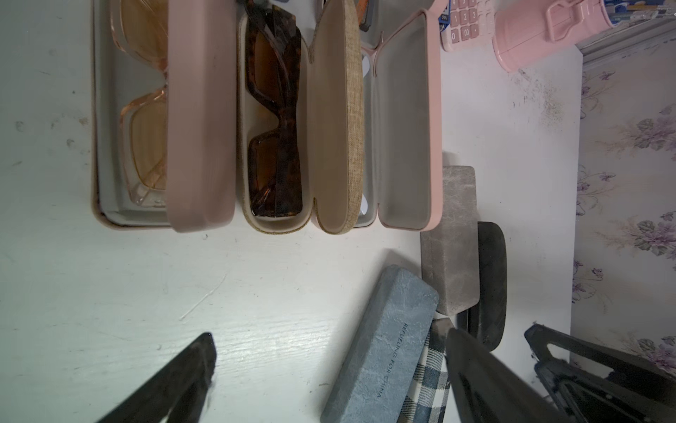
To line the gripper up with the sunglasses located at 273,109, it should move 4.9 centimeters left and 6.9 centimeters up.
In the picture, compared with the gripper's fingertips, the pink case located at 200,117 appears higher.
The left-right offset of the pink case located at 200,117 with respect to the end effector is 6.4 centimeters left.
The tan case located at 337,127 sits 12.6 centimeters from the gripper's fingertips.
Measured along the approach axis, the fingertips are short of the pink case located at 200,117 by 5.7 centimeters.
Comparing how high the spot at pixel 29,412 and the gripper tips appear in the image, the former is lower.
